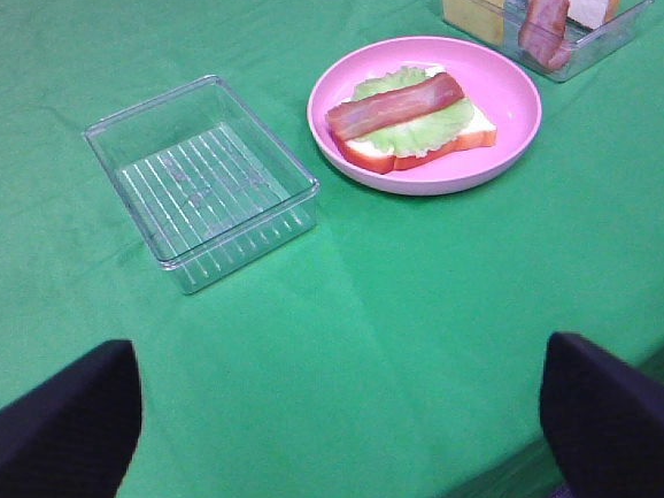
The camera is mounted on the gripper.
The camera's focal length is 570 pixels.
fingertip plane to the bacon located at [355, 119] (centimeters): 41.4
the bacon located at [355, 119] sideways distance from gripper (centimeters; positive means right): +2.1
